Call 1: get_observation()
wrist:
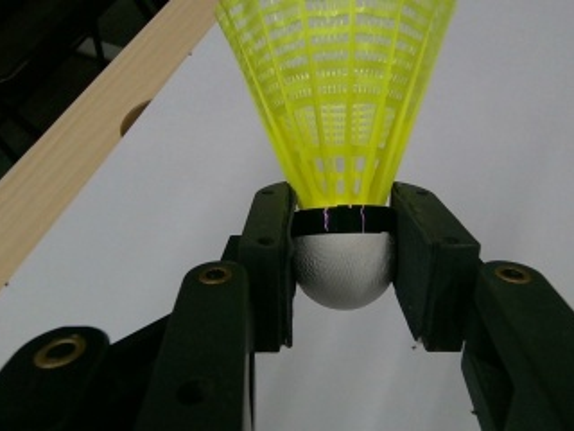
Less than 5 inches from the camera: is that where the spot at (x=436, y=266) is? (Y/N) Y
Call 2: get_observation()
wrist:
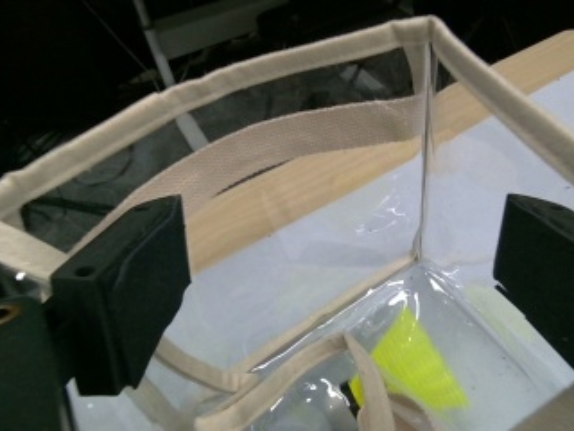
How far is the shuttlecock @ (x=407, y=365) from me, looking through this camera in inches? about 10.2 inches
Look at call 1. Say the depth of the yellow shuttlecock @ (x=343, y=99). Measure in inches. about 3.0 inches
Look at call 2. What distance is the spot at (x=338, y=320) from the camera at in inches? about 11.4 inches
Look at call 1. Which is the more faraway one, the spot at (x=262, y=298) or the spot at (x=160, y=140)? the spot at (x=160, y=140)
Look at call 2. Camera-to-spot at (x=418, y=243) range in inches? about 12.6 inches
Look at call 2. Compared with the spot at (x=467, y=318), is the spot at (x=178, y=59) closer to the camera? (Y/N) N
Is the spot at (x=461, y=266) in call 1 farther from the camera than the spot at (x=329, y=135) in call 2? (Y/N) N
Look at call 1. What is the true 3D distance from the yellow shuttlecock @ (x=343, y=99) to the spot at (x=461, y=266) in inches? about 1.5 inches
